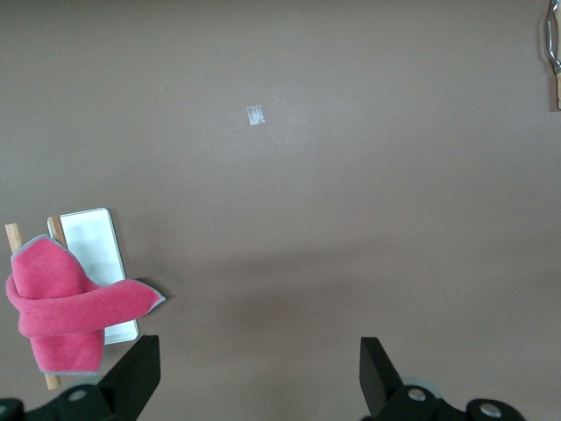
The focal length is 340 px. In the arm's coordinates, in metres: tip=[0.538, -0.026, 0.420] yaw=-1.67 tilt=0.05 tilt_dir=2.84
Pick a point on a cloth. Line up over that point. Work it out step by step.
Cloth: pixel (65, 309)
Going straight down, the gripper lands at: (279, 216)
Gap right in the picture: about -0.298 m
Gap up in the picture: about -0.103 m
Picture right, in the arm's axes = (cos(yaw), sin(yaw)) = (cos(-1.67), sin(-1.67)) = (-0.099, -0.995)
Picture up, in the arm's axes = (-sin(yaw), cos(yaw)) = (0.995, -0.099)
Move = gap right * picture right + gap up * picture up = -0.298 * (-0.099, -0.995) + (-0.103) * (0.995, -0.099) = (-0.073, 0.307) m
Target = tip + move = (0.538, -0.026) + (-0.073, 0.307) = (0.465, 0.281) m
Distance to move = sqrt((-0.073)^2 + 0.307^2) = 0.316 m
Already lined up (within 0.02 m)? 0.316 >= 0.02, so no
